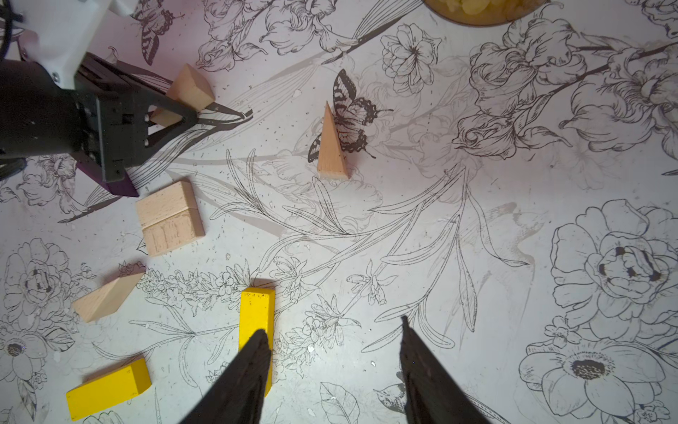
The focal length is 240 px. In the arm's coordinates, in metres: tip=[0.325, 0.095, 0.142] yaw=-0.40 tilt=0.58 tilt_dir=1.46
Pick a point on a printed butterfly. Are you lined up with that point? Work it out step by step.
Printed butterfly: at (356, 112)
Where the gripper would land: (361, 278)
Offset right in the picture ≈ -0.004 m
Offset up in the picture ≈ 0.151 m
Picture right, in the arm's axes = (cos(yaw), sin(yaw)) = (cos(-0.40), sin(-0.40)) = (0.921, -0.389)
Picture up, in the arm's axes = (-sin(yaw), cos(yaw)) = (0.389, 0.921)
Move = offset right × picture right + offset up × picture up = -0.004 × (0.921, -0.389) + 0.151 × (0.389, 0.921) = (0.055, 0.141) m
Target = tip + move = (0.325, 0.095) + (0.055, 0.141) = (0.380, 0.236) m
Distance to move = √(0.055² + 0.141²) = 0.151 m
Lined up (within 0.02 m)? 0.151 ≥ 0.02, so no
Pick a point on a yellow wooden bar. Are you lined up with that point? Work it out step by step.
Yellow wooden bar: at (121, 384)
Where the gripper would land: (361, 278)
Offset right in the picture ≈ -0.250 m
Offset up in the picture ≈ -0.109 m
Picture right, in the arm's axes = (cos(yaw), sin(yaw)) = (cos(-0.40), sin(-0.40)) = (0.921, -0.389)
Picture up, in the arm's axes = (-sin(yaw), cos(yaw)) = (0.389, 0.921)
Move = offset right × picture right + offset up × picture up = -0.250 × (0.921, -0.389) + (-0.109) × (0.389, 0.921) = (-0.273, -0.003) m
Target = tip + move = (0.325, 0.095) + (-0.273, -0.003) = (0.052, 0.092) m
Distance to move = √((-0.273)² + (-0.003)²) = 0.273 m
Lined up (within 0.02 m)? 0.273 ≥ 0.02, so no
